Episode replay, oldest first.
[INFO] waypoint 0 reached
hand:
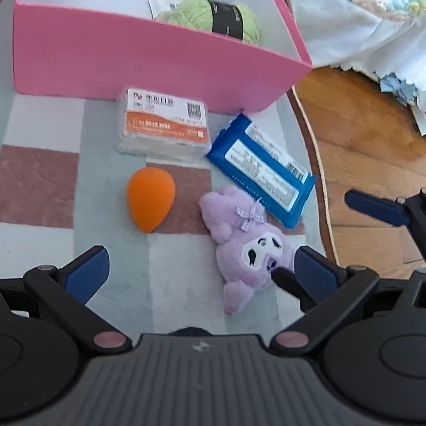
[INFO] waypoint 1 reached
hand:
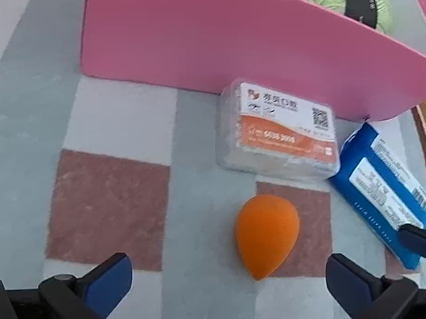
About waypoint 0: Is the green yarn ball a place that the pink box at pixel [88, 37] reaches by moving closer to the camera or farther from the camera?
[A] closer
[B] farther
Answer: [B] farther
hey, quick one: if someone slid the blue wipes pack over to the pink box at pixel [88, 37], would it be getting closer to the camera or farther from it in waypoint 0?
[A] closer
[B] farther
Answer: [A] closer
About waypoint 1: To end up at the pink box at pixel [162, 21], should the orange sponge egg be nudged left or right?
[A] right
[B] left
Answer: [B] left
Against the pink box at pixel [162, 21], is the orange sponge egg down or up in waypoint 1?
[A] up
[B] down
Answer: [B] down
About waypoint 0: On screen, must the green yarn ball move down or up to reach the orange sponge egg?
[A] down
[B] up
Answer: [A] down
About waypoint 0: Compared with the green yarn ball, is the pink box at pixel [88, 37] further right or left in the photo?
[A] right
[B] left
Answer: [B] left
